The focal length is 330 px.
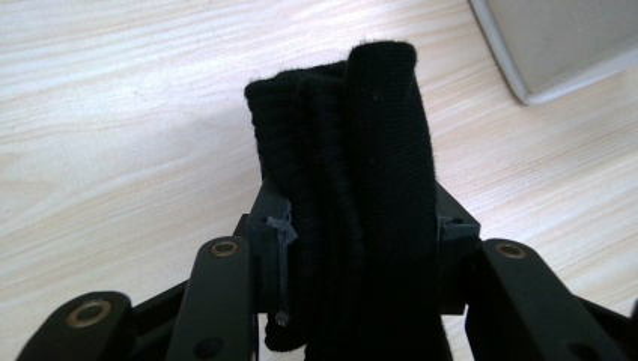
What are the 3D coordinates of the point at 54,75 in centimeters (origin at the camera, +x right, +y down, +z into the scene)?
(-14.8, -5.9, 18.1)

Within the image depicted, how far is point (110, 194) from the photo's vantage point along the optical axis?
0.18 metres

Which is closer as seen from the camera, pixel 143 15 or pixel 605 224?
pixel 143 15

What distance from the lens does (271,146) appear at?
86 mm

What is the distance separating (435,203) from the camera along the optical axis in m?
0.08

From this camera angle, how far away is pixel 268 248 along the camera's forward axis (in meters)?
0.08

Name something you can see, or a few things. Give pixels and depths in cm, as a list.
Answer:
- black cloth (349, 173): 7.8 cm
- bin (555, 45): 18.1 cm

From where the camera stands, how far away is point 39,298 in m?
0.17

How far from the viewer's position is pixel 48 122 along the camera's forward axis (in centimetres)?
17.7

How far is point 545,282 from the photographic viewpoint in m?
0.06

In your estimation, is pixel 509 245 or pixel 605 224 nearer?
pixel 509 245

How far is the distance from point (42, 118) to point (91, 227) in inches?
2.61

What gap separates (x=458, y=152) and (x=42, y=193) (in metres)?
0.24

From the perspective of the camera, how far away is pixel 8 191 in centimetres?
17.0

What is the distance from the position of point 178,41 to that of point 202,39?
1.4 cm

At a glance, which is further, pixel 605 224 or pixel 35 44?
pixel 605 224

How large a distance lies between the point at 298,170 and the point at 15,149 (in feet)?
0.59

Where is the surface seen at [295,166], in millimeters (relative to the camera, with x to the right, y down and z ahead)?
(-6, -4, 84)
